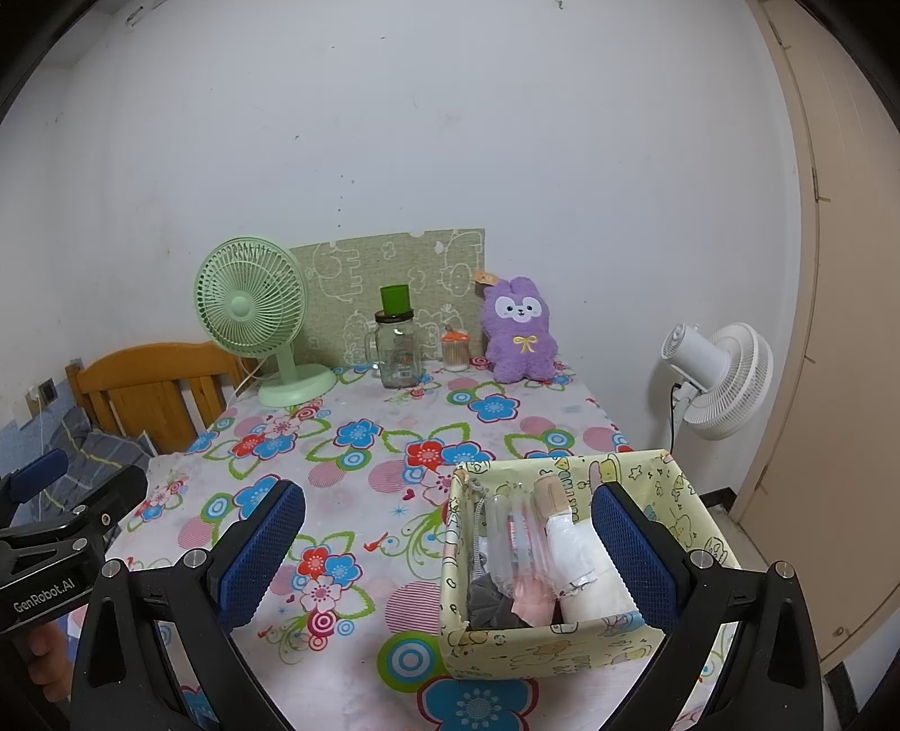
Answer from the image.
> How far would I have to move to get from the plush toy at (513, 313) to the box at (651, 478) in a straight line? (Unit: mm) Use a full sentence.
Taking depth into account, the plush toy at (513, 313) and the box at (651, 478) are 434 millimetres apart.
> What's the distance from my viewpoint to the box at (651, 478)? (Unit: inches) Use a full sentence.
The box at (651, 478) sits 10.7 inches from the camera.
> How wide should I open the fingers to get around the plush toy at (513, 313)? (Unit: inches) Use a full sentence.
To grasp the plush toy at (513, 313), the gripper must open about 4.7 inches.
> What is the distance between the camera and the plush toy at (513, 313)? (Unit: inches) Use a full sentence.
The plush toy at (513, 313) appears at a camera distance of 25.2 inches.
